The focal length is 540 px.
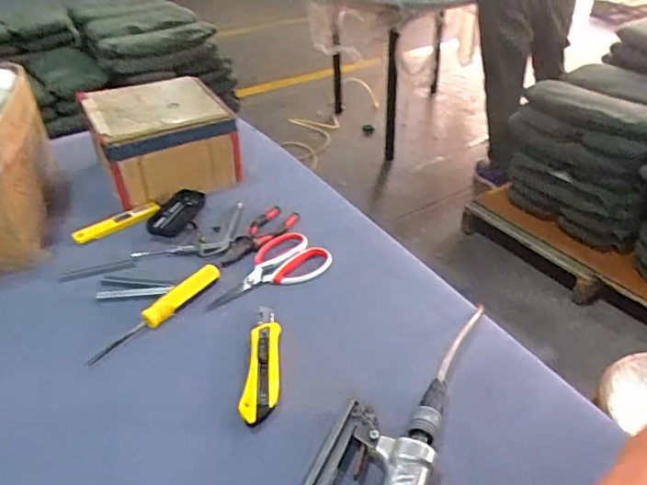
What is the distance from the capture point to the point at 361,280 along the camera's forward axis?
2.406ft

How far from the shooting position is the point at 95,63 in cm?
207.6

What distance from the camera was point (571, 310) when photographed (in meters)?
1.705

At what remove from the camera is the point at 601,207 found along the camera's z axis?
1.654m

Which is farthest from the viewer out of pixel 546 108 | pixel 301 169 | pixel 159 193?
pixel 546 108

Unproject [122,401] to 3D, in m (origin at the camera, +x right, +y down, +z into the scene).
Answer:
(-0.217, 0.172, 0.578)

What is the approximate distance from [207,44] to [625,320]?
5.749 ft

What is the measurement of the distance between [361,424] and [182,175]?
1.758 feet

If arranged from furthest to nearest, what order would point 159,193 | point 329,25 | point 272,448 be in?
point 329,25 > point 159,193 > point 272,448

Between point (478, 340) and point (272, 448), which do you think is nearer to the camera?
point (272, 448)

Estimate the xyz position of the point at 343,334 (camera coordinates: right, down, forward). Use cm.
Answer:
(2.5, 11.5, 66.7)

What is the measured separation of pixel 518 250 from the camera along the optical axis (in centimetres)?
181.9

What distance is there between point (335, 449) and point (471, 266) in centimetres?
148.0

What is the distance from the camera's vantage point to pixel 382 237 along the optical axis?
0.804 metres

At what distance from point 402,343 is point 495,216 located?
1287 millimetres

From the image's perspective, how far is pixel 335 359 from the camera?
63.6cm

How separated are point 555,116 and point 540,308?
612 mm

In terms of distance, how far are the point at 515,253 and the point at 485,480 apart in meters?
1.419

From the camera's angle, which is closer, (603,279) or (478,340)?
(478,340)

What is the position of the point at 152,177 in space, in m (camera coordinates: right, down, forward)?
(-0.279, -0.105, 0.872)

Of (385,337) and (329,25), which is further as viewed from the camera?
(329,25)

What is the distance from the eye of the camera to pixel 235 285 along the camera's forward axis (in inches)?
28.41

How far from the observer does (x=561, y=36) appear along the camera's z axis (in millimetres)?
1933
